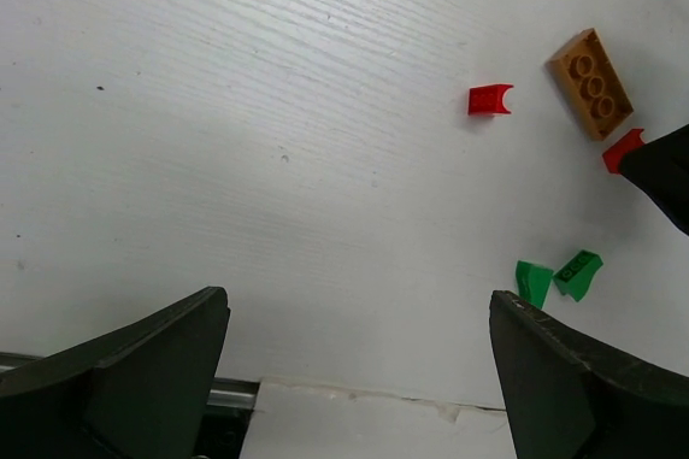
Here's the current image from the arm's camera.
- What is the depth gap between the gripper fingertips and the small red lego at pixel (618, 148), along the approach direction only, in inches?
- Counting only the direction the gripper points, the small red lego at pixel (618, 148) is ahead of the jaw tips by 7.0 in.
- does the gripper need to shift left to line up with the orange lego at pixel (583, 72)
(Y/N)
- N
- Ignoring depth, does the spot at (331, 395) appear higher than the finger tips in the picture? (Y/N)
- N.
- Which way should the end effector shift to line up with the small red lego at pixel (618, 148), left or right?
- The side of the gripper that the small red lego at pixel (618, 148) is on is the right.
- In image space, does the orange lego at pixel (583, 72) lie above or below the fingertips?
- In the picture, the orange lego at pixel (583, 72) is above the fingertips.
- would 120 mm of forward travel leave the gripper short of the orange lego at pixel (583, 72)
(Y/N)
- Y
